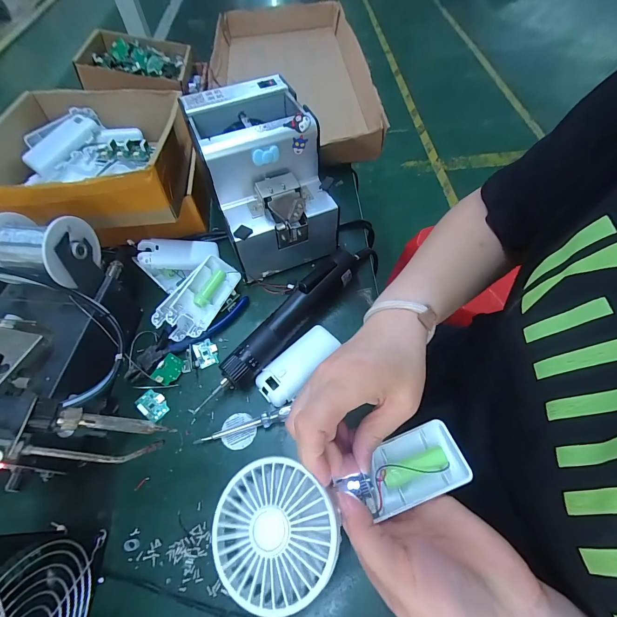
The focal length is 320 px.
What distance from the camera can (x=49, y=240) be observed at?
270 mm

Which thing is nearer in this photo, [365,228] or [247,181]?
[247,181]

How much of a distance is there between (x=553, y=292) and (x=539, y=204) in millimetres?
88

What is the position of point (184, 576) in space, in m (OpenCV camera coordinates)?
(-0.099, 0.215, 0.259)

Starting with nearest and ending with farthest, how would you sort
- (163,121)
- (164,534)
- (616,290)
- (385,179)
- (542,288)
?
(616,290) < (542,288) < (164,534) < (163,121) < (385,179)

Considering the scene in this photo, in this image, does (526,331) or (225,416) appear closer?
(526,331)

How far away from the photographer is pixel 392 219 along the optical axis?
1443mm

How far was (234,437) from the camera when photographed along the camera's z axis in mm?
311

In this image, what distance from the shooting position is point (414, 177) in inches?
61.98

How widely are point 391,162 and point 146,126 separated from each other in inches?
52.78

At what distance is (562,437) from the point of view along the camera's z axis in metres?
0.195

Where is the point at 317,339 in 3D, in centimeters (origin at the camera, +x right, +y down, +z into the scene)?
(0.9, 3.4, 35.0)

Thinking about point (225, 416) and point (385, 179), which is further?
point (385, 179)

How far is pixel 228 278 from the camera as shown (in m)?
0.384

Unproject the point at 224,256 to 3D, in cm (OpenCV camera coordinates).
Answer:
(-11.6, -7.1, 44.4)

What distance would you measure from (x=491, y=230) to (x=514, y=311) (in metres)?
0.112

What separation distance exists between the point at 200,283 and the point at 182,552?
0.254 meters

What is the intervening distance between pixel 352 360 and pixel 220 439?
0.173 metres

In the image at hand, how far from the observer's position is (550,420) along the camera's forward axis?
203 mm

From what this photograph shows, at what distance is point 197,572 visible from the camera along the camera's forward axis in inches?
10.25

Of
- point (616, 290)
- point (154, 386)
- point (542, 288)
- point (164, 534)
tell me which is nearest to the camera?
point (616, 290)

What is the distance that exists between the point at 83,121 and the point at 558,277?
1.727 feet

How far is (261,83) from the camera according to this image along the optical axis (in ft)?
1.221
